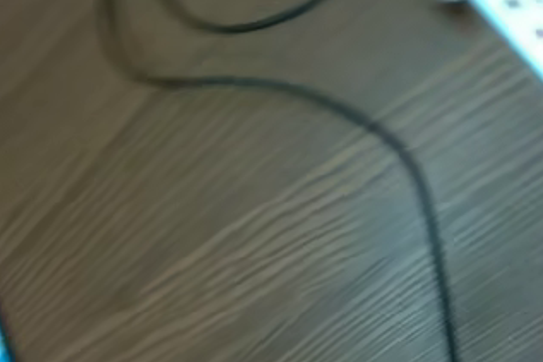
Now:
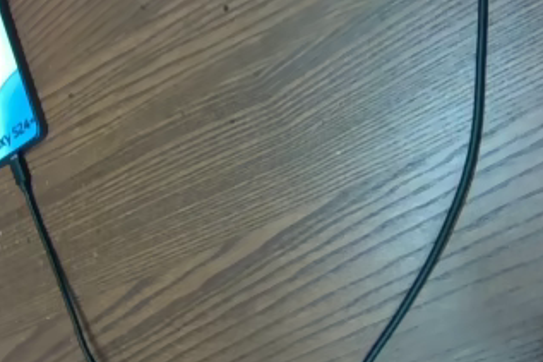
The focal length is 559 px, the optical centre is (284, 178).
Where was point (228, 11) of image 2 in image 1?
[204, 291]
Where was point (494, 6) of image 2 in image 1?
[452, 281]
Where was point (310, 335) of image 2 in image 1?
out of view
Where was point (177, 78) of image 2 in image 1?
[161, 358]
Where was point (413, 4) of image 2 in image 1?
[377, 281]
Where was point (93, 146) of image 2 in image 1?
out of view
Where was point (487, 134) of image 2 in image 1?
out of view
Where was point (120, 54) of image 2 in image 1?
[104, 334]
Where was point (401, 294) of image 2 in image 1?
out of view
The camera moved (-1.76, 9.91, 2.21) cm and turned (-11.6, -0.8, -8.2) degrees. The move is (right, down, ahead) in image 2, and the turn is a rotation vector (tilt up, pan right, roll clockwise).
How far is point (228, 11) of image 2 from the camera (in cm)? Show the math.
In image 1: (204, 291)
Lens distortion: small
Without the rotation = (204, 291) rotated by (11.6, 0.8, 8.2) degrees = (206, 165)
Shift in y = 165 − 11 = 154 px
Pixels from centre = 165 − 178 = -13 px
Depth = (focal length × move down − pixels from centre × move ahead) ÷ shift = (559 × 9.91 − (-13) × 2.21) ÷ 154 = (5539.69 − (-28.73)) ÷ 154 = 5568.42 ÷ 154 = 36.2 cm
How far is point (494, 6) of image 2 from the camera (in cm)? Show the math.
In image 1: (452, 281)
Lens distortion: small
Without the rotation = (452, 281) rotated by (11.6, 0.8, 8.2) degrees = (449, 190)
Shift in y = 190 − 6 = 184 px
Pixels from centre = 190 − 178 = 12 px
Depth = (focal length × move down − pixels from centre × move ahead) ÷ shift = (559 × 9.91 − 12 × 2.21) ÷ 184 = (5539.69 − 26.52) ÷ 184 = 5513.17 ÷ 184 = 30.0 cm
